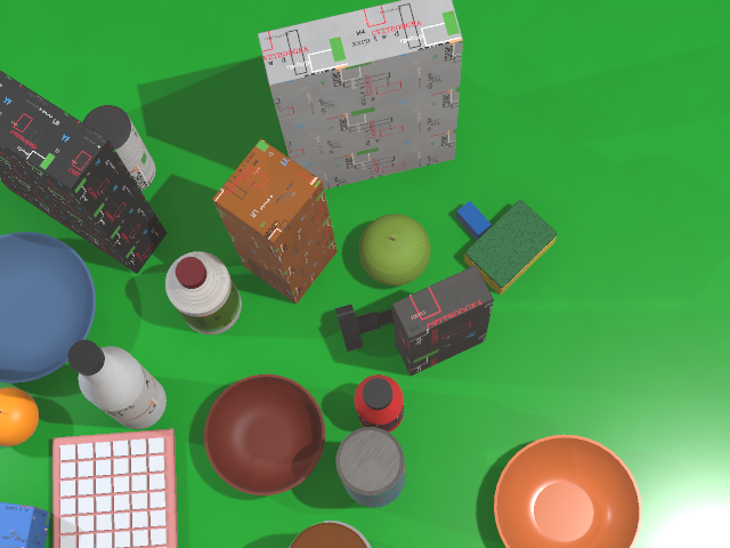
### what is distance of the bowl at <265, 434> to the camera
Approximately 4.4 feet.

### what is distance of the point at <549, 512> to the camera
Approximately 4.3 feet.

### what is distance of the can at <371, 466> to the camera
Approximately 3.9 feet.

